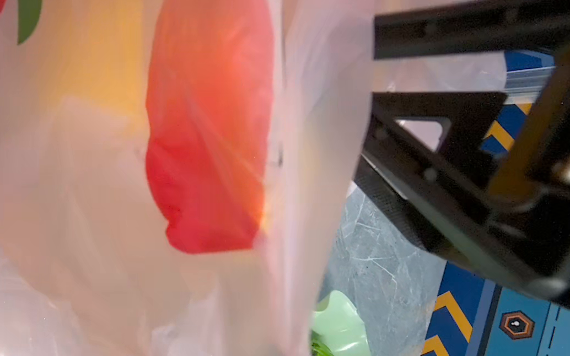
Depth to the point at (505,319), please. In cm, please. 76.2 centimeters
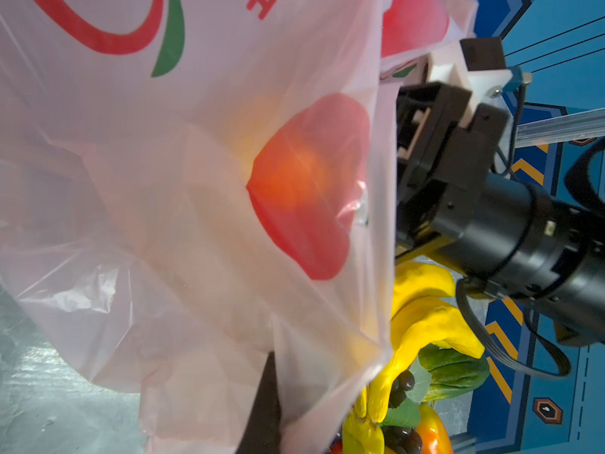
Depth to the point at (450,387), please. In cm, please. 31.5 centimeters
